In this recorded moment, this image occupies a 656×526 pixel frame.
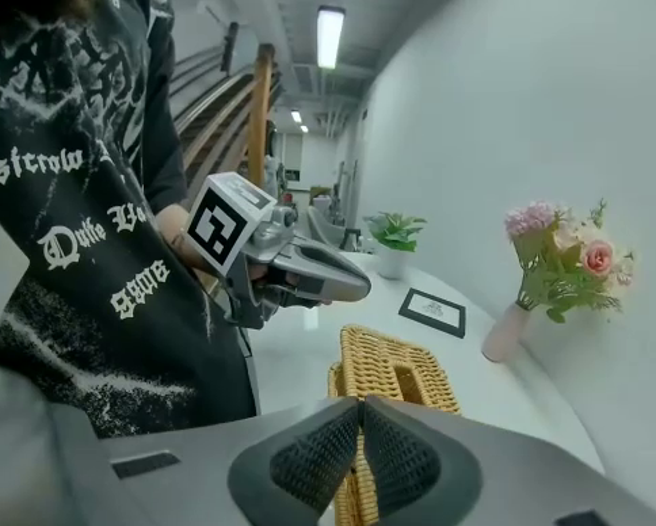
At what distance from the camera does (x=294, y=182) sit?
4.675 m

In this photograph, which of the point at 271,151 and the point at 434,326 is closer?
the point at 434,326

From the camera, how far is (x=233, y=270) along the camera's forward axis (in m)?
0.190

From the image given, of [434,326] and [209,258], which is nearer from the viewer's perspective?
[209,258]

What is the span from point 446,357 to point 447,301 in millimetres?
194

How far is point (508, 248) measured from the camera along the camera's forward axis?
0.425 meters

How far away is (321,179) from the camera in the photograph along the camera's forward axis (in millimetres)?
4671

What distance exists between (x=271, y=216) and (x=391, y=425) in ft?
0.716

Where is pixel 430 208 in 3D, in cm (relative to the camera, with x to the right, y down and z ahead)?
(45.5, -26.2, 85.9)

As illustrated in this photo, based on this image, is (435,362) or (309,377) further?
(309,377)

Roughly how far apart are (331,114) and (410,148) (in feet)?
12.443

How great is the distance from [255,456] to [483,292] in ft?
2.194

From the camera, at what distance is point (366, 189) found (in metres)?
2.161

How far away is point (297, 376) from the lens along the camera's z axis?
29.4 centimetres

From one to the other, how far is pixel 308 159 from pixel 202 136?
11.915ft

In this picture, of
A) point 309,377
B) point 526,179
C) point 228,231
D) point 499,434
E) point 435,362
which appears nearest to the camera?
point 499,434

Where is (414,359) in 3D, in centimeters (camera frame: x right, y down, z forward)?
(9.5, 10.8, 19.9)

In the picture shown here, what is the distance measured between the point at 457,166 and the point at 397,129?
0.892 metres

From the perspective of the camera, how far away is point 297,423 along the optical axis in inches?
2.52

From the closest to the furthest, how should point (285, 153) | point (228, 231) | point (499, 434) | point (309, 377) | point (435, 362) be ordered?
point (499, 434) < point (228, 231) < point (435, 362) < point (309, 377) < point (285, 153)

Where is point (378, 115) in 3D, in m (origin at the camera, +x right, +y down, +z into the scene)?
(0.466, -1.529, 1.886)

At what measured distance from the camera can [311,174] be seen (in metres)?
4.635

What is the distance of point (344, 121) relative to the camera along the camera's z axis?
4041 millimetres
